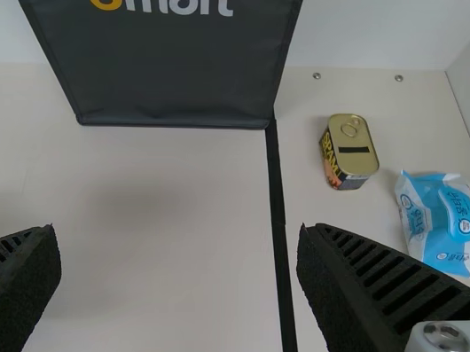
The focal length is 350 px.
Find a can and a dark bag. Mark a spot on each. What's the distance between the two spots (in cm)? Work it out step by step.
Can: at (348, 148), depth ≈ 47.1 cm
Dark bag: at (135, 62), depth ≈ 43.8 cm
Gap across the image ≈ 30.0 cm
Depth gap = 47.1 - 43.8 = 3.3 cm
Total distance = √(gap across the image² + depth gap²) = √(30.0² + 3.3²) = 30.2 cm
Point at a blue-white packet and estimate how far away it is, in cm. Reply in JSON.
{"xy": [440, 217], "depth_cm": 41.5}
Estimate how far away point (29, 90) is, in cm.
57.0
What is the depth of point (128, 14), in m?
0.379
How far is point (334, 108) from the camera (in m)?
0.562
